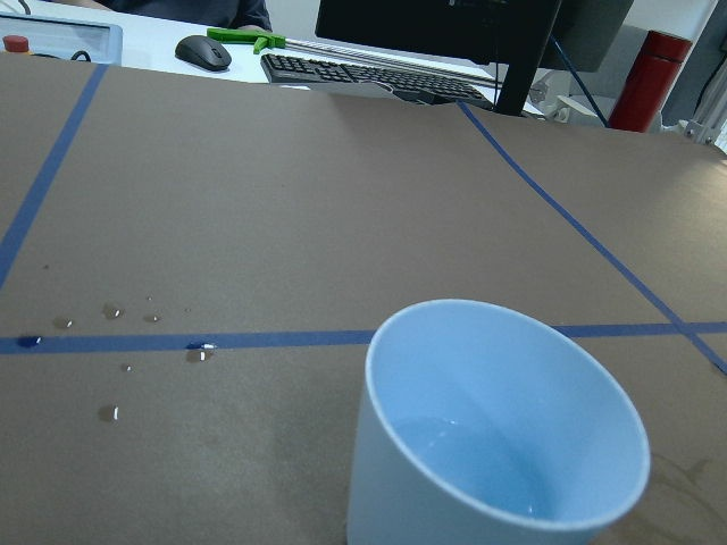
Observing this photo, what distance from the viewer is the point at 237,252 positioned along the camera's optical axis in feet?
1.02

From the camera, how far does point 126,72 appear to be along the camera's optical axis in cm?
51.9

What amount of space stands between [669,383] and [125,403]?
0.28 m

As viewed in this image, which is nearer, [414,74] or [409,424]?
[409,424]

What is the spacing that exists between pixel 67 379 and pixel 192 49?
2.672 ft

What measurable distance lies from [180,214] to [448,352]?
0.727 ft

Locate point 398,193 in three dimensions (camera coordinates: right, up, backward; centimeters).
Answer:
(2.8, 6.2, -42.1)

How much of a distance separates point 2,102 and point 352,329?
1.151 ft

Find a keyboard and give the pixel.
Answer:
(364, 74)

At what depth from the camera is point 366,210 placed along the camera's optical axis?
0.39 m

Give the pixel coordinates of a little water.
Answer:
[477, 470]

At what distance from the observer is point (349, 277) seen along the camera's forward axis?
0.31 metres

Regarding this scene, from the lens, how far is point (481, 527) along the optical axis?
0.12 metres

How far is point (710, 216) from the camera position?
51.9 cm

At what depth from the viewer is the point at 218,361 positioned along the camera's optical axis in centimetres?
24.1

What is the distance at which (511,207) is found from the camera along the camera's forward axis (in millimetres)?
442

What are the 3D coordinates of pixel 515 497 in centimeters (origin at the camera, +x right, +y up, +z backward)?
(5.3, -7.9, -18.2)

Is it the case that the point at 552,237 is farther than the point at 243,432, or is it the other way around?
the point at 552,237

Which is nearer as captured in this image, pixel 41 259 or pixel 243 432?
pixel 243 432
